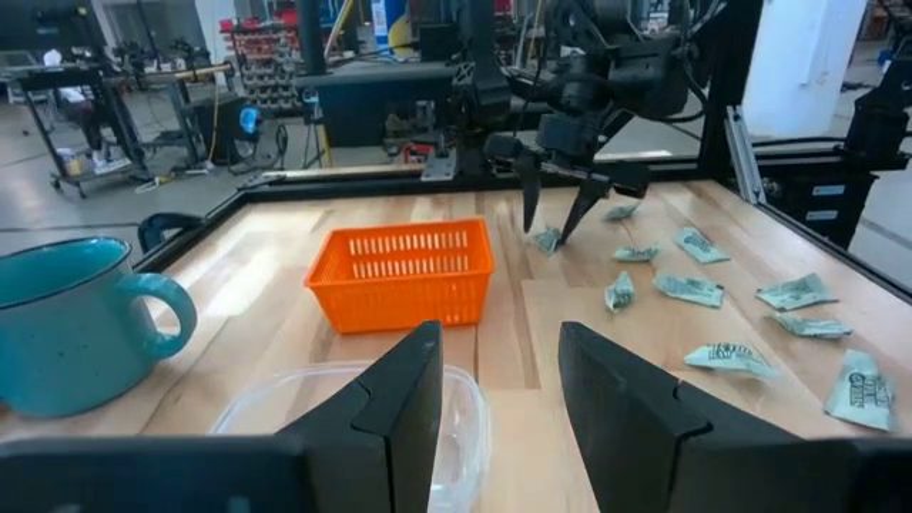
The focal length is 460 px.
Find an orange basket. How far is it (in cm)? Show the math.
Position in the image: (425, 289)
Endpoints: (305, 284), (491, 269)
Apparent size = √((491 - 305)² + (284 - 269)²) = 187 px
Physical size ≈ 14.5 cm
Distance = focal length × physical size / apparent size = 460 × 14.5 / 187 = 35.7 cm
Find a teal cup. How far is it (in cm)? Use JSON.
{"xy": [83, 344], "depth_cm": 31.1}
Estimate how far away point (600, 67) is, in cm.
48.3
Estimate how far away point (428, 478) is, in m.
0.086
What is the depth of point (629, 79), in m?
0.462
